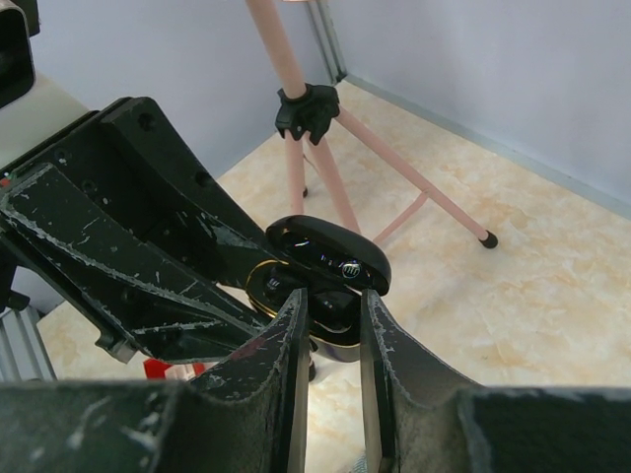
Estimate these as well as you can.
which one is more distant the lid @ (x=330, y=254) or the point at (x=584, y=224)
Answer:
point at (x=584, y=224)
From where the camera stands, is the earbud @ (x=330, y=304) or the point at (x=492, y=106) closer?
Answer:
earbud @ (x=330, y=304)
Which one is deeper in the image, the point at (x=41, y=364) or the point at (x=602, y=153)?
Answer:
point at (x=41, y=364)
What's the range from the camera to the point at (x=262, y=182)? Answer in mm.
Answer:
755
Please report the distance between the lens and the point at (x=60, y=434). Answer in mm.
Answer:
32
